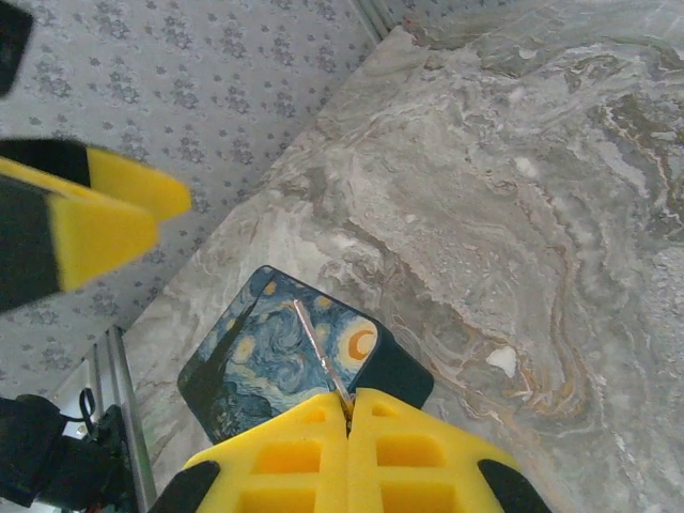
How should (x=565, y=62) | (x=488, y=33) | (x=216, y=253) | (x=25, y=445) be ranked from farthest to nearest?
(x=216, y=253) > (x=488, y=33) > (x=565, y=62) > (x=25, y=445)

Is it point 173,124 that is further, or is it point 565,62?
point 173,124

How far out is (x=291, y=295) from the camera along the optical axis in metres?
0.327

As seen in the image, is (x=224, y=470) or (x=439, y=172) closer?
(x=224, y=470)

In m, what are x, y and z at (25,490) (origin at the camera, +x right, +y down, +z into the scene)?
(-0.286, 0.210, 0.372)

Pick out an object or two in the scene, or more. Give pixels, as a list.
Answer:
- key [320,347]

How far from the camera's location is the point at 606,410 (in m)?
0.227

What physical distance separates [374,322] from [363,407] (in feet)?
0.589

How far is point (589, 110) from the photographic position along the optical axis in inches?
14.10

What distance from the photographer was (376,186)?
48.2 centimetres

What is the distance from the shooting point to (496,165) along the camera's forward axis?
1.271ft

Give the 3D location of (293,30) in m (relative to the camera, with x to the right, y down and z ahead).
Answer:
(-0.087, -0.392, 0.716)

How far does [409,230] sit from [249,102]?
452mm

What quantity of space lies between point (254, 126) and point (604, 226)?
23.45 inches

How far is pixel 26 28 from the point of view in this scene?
19.2 centimetres

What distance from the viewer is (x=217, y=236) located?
66.2 cm

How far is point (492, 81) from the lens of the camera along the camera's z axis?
0.468 meters

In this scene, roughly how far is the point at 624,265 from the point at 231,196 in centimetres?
62.7
